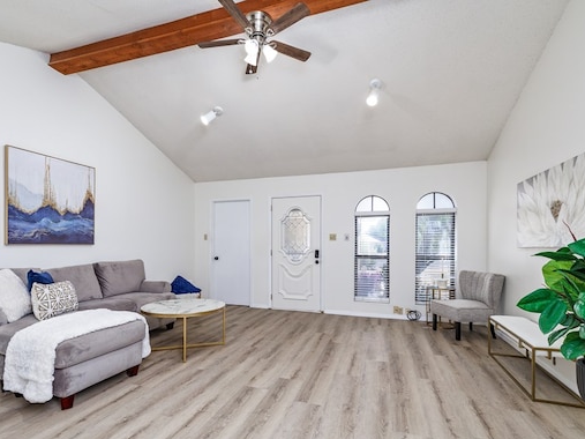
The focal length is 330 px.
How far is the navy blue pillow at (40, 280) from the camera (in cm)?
305.7
